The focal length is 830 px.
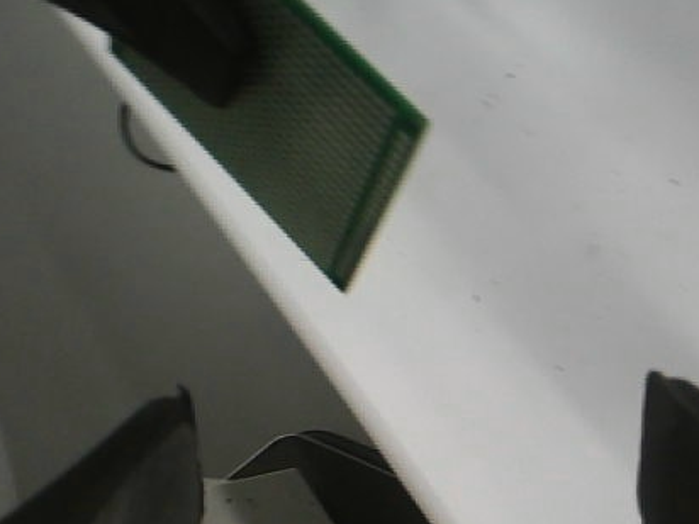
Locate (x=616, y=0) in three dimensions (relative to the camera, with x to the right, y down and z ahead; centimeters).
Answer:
(11.7, -11.5, 35.7)

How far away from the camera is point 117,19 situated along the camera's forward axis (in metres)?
0.163

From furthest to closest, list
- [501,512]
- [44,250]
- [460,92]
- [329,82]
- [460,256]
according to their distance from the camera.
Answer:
[44,250] → [460,92] → [460,256] → [501,512] → [329,82]

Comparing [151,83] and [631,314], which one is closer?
[151,83]

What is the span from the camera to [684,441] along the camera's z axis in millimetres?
97

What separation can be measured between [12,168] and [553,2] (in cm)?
113.8

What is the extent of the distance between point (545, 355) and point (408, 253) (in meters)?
0.070

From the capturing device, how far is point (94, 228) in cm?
129.2

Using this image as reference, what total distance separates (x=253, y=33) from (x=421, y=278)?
0.196 metres

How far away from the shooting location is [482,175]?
0.345 m

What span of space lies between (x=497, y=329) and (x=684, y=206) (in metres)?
0.086

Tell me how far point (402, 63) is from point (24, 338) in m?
1.091

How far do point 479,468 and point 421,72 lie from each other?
6.96 inches

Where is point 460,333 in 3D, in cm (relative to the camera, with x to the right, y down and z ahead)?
(4.3, 2.7, 32.1)

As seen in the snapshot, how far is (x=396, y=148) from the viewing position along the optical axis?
0.141 meters

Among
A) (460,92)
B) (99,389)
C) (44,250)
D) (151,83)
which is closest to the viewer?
(151,83)

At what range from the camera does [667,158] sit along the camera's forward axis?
0.322m

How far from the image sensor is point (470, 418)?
30.8 cm

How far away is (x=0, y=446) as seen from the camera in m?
0.560

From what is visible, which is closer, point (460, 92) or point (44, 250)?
point (460, 92)

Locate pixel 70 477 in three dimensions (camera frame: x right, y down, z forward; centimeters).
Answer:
(-3.0, 2.3, 9.4)

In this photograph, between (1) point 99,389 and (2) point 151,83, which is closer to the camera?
(2) point 151,83

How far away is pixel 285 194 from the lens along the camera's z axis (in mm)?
175
